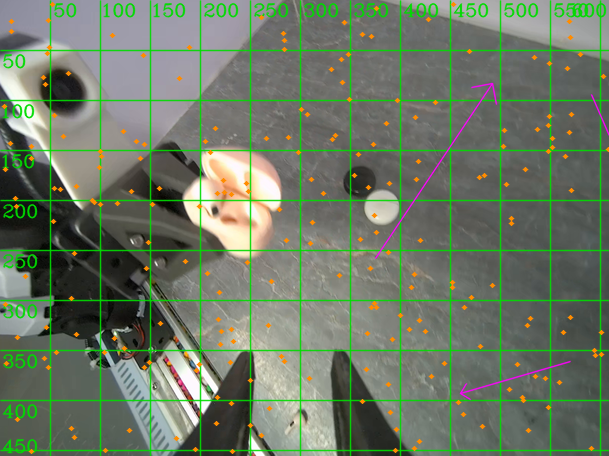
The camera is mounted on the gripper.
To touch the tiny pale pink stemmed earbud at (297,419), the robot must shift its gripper 0.4 inches to the right, 11.2 inches down and 5.0 inches forward.
